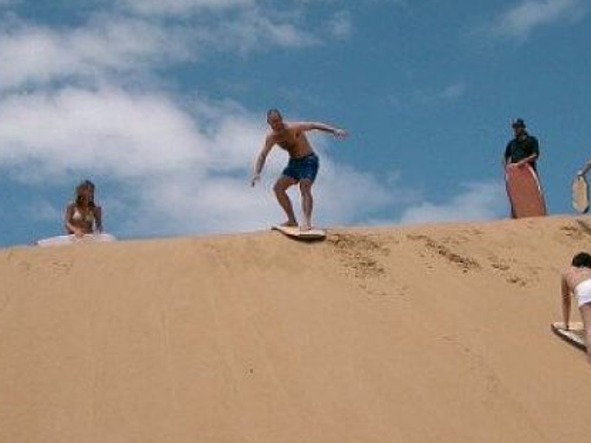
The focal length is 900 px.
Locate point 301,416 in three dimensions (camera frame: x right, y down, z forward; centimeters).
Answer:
(4, 112, 512)

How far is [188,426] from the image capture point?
497 cm

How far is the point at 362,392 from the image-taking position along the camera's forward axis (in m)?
5.43

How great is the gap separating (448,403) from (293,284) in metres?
1.99

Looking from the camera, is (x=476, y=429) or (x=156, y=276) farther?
(x=156, y=276)

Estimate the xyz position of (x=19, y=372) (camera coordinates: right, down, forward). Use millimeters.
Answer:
(-1707, 936, 5520)

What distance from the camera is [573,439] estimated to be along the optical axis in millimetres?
5132

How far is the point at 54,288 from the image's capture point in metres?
6.78

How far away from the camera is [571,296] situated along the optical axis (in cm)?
734

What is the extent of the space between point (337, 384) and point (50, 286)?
255cm

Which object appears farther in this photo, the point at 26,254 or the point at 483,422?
the point at 26,254

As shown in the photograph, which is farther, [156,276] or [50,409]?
[156,276]

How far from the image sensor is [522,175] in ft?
34.0

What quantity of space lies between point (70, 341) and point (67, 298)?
0.73 metres

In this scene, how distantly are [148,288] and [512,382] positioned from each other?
9.10ft

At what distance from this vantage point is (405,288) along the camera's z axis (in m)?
7.18

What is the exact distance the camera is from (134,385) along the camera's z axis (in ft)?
17.6

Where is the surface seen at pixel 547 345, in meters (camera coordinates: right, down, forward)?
(1.83, 0.90, 6.47)

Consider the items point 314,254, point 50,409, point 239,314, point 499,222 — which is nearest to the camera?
point 50,409

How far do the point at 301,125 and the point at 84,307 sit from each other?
2714mm

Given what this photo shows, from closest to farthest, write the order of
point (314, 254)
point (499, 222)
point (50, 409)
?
1. point (50, 409)
2. point (314, 254)
3. point (499, 222)

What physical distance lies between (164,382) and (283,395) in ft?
2.41

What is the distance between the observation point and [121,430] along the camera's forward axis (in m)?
4.91
